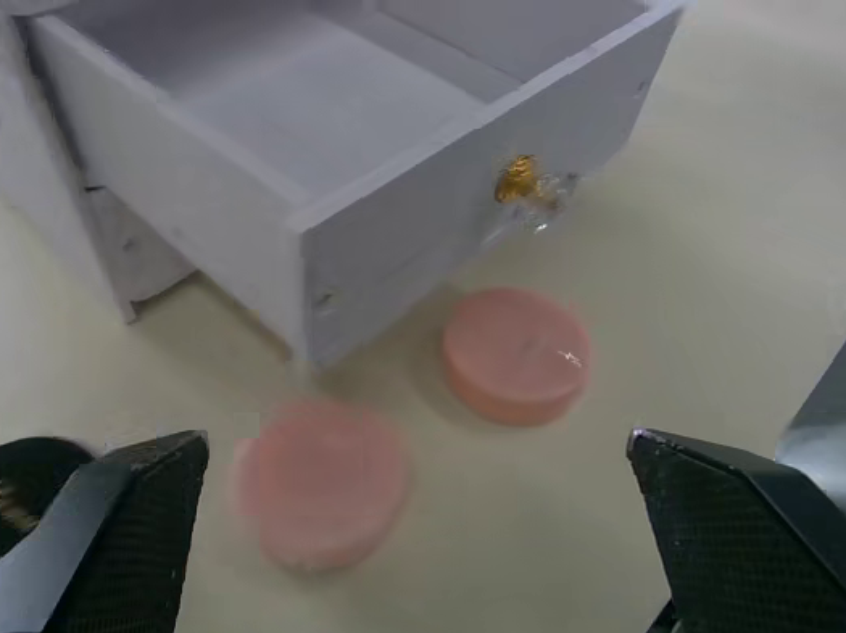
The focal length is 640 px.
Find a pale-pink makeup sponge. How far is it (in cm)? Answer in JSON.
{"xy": [514, 347], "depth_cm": 23.5}
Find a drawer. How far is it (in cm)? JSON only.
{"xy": [260, 116], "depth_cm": 21.2}
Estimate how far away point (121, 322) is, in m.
0.25
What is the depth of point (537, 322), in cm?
24.2
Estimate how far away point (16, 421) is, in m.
0.23
